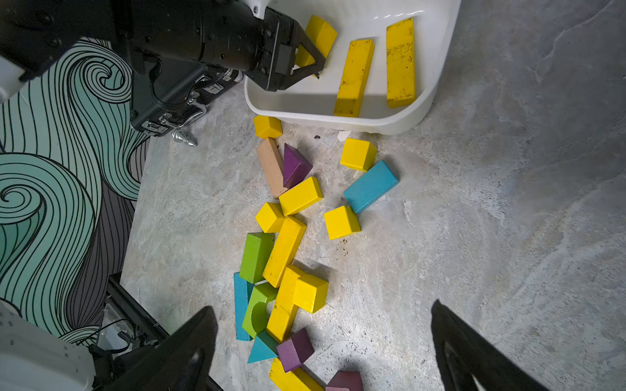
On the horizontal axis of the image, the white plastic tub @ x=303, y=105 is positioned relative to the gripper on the left.
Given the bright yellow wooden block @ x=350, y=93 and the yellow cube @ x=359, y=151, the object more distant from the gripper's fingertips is the bright yellow wooden block.
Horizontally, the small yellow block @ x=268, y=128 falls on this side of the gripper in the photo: left
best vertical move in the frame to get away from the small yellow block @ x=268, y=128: down
